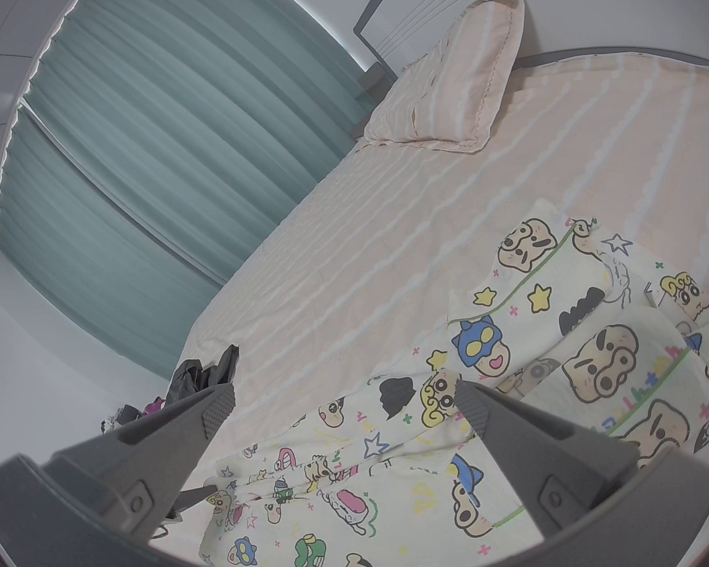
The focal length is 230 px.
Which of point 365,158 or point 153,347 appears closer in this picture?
point 365,158

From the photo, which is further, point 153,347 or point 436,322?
point 153,347

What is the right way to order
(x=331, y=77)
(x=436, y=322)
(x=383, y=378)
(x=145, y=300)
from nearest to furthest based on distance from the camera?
(x=383, y=378) → (x=436, y=322) → (x=331, y=77) → (x=145, y=300)

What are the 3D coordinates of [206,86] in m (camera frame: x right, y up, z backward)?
(-0.861, 1.158, -0.947)

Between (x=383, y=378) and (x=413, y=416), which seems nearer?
(x=413, y=416)

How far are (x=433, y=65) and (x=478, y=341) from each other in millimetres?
748

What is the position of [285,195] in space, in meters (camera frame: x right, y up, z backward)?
(-0.447, 0.578, -1.434)

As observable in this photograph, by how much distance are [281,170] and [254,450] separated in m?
1.465

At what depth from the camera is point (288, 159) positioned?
4.344ft

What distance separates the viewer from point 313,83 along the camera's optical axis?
3.689 feet

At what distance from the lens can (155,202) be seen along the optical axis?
3.980ft

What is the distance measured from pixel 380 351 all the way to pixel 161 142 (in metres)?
1.738

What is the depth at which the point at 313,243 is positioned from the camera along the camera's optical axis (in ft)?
2.089

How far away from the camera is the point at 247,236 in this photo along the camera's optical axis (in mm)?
1504

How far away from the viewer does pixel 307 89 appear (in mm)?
1137

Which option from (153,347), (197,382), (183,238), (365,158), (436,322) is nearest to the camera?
(436,322)

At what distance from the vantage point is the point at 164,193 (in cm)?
120.5

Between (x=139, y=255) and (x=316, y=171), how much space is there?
1481mm

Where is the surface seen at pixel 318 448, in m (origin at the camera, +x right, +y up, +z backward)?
(-0.038, -0.189, -0.234)

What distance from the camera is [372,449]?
0.597 ft

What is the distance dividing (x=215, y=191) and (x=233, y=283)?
643 mm

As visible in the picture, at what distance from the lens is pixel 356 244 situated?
459 mm

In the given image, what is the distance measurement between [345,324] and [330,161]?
1359 millimetres
